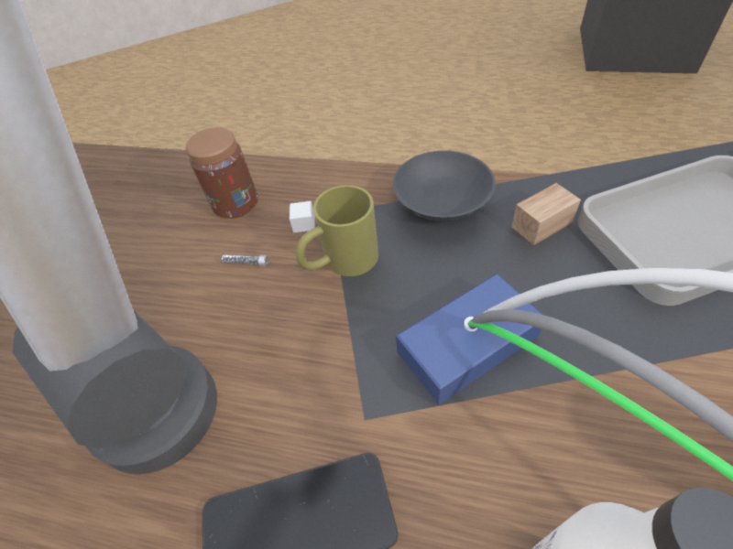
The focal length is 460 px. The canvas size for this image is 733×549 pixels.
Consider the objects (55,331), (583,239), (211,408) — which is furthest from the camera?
(583,239)

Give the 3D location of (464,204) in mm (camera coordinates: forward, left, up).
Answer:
(589, -126, 91)

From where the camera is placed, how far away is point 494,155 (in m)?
2.06

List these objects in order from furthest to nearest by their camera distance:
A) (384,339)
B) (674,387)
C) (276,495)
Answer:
(384,339) > (276,495) > (674,387)

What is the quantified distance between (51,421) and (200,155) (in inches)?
12.67

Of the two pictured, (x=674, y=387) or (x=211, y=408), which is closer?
(x=674, y=387)

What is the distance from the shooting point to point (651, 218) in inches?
21.53

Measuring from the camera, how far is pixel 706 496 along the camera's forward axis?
0.16 metres

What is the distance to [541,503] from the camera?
371 mm

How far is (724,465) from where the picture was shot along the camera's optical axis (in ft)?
0.90

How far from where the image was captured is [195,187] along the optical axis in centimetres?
66.9

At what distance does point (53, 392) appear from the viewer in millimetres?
321

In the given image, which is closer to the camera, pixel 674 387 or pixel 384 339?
pixel 674 387

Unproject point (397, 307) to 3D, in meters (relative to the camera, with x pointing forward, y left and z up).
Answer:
(0.503, -0.034, -0.037)

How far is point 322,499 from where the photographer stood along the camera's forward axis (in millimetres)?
380

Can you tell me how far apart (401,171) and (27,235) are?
0.44 meters

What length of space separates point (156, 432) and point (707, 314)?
21.46 inches

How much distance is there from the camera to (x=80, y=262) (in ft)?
0.92

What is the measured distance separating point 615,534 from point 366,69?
9.101 ft

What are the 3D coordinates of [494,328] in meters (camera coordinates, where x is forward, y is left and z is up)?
(0.386, -0.108, -0.045)

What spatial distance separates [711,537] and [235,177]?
1.785ft

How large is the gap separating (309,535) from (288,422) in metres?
0.10
